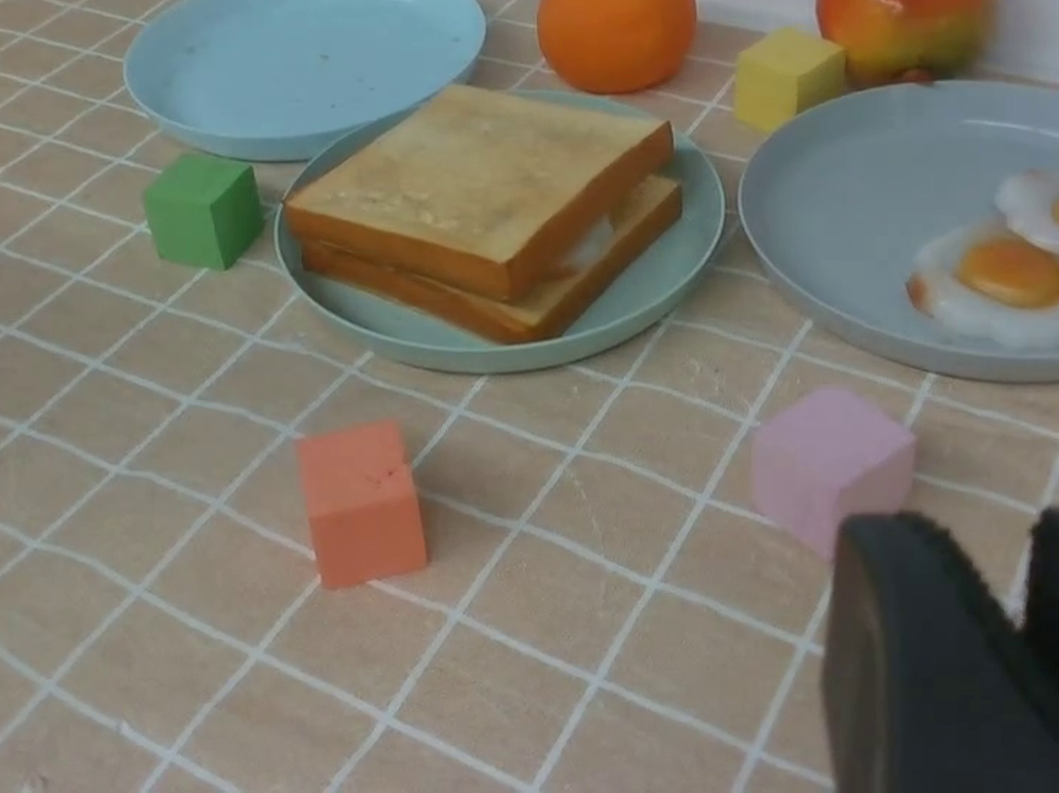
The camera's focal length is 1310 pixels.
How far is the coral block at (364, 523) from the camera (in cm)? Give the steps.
True span ≈ 4.8 cm
Edges: (343, 430), (377, 577)
Span in pixels = sqrt((377 - 343)^2 + (577 - 430)^2) = 151 px
Distance = focal length * true span / span in pixels = 1310 * 4.8 / 151 = 41.6 cm
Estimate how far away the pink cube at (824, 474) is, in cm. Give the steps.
True span ≈ 4.7 cm
Edges: (786, 529), (873, 406)
Span in pixels = sqrt((873 - 786)^2 + (529 - 406)^2) = 151 px
Distance = focal length * true span / span in pixels = 1310 * 4.7 / 151 = 40.8 cm
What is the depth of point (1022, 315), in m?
0.482
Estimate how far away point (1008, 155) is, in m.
0.566
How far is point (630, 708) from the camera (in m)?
0.377
